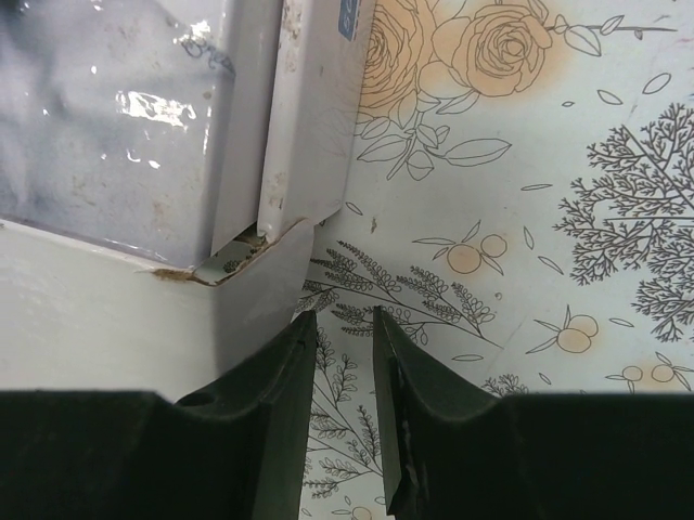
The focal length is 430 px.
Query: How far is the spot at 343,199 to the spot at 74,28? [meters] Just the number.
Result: 0.094
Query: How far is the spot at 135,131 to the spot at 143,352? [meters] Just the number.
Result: 0.047
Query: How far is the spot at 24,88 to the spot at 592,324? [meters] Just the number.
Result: 0.168
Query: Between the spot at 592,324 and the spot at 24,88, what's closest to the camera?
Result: spot at 24,88
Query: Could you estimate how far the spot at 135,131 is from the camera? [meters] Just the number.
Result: 0.077
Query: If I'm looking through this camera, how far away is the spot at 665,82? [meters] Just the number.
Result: 0.121
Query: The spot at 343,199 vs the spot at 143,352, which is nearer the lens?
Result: spot at 143,352
